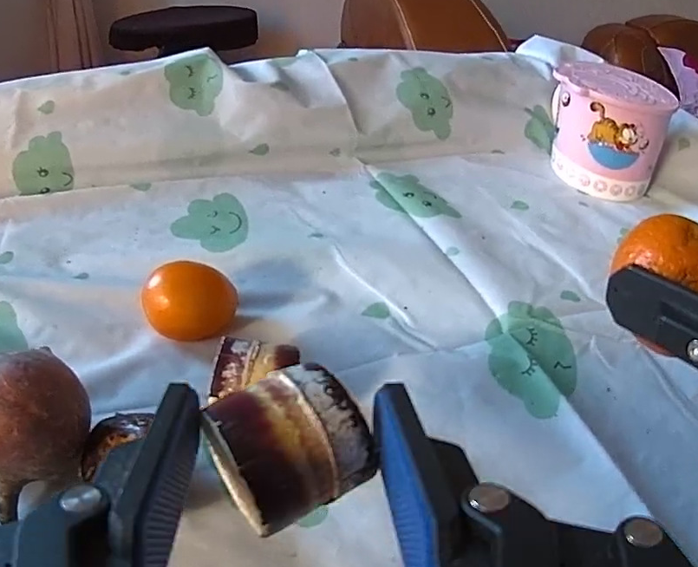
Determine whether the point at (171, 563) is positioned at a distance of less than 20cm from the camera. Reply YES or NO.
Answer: YES
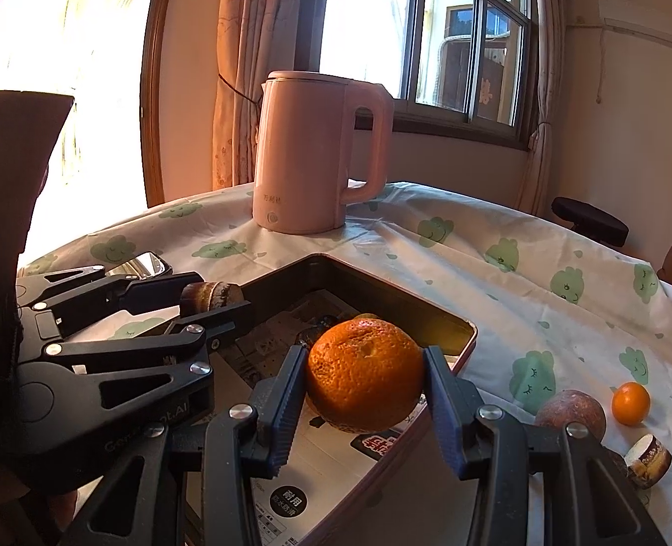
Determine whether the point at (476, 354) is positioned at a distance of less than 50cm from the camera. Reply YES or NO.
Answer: YES
